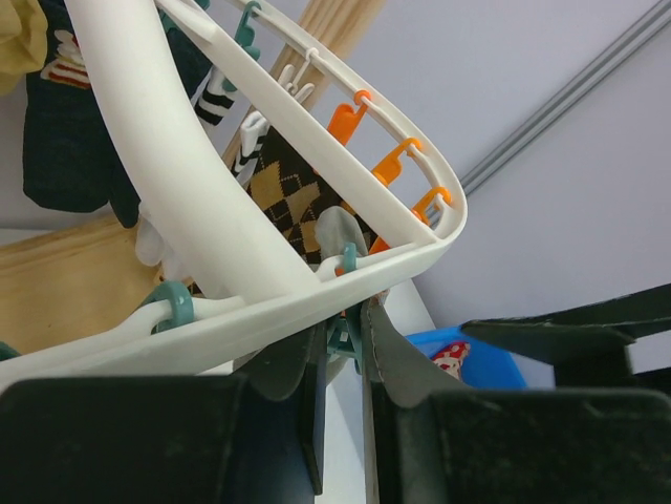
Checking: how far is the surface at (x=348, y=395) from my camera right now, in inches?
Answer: That's 26.7in.
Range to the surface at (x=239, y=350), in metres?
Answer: Approximately 0.100m.
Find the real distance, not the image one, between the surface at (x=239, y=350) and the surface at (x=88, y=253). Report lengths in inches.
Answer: Approximately 22.1in.
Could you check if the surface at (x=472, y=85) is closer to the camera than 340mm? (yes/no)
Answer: No.
